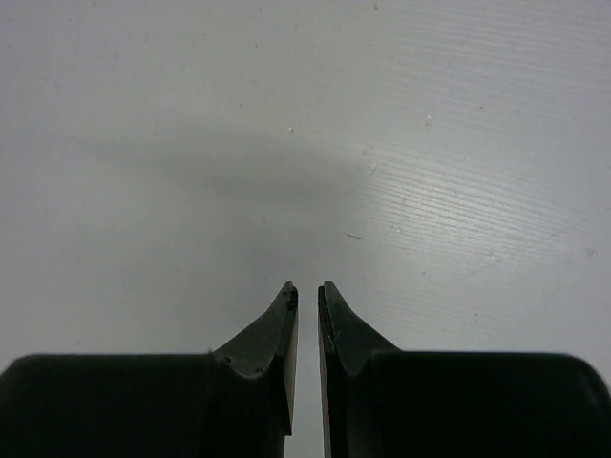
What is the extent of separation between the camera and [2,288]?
0.930 ft

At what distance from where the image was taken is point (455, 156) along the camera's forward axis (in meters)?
0.237

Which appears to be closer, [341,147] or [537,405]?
[537,405]

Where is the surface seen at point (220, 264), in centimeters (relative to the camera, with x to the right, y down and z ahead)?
(-6.3, 2.3, 26.2)

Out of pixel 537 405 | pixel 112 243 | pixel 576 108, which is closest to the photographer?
pixel 537 405

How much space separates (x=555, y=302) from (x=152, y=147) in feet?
0.942

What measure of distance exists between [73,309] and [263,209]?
166mm

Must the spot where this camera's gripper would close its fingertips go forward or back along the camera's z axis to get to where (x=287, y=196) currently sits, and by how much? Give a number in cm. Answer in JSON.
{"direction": "forward", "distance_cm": 10.3}

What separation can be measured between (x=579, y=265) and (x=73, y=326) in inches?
14.02

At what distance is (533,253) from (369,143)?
0.126m

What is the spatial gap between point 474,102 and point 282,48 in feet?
0.416

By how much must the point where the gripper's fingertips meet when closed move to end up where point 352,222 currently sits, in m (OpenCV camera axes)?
(0.030, -0.029, 0.100)

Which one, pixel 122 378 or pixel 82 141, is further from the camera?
pixel 82 141

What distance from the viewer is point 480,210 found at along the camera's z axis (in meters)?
0.238

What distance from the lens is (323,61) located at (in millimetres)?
240

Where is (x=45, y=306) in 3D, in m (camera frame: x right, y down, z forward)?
(-0.200, 0.057, 0.281)

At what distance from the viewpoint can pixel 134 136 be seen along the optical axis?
259mm

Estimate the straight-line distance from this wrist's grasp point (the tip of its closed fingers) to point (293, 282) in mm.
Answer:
110

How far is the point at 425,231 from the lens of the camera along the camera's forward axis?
0.244 m

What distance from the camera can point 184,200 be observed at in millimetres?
260

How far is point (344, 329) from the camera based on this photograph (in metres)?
0.095

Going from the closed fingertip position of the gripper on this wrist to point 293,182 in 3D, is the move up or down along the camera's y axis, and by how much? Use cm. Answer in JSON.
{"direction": "up", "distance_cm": 5.6}

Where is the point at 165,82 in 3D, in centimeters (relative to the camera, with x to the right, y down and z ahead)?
(-9.8, -10.1, 25.3)

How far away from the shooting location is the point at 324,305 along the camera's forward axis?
0.389 feet

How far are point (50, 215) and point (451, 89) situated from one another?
292 mm

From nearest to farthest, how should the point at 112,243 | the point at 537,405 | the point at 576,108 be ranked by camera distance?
the point at 537,405 < the point at 576,108 < the point at 112,243
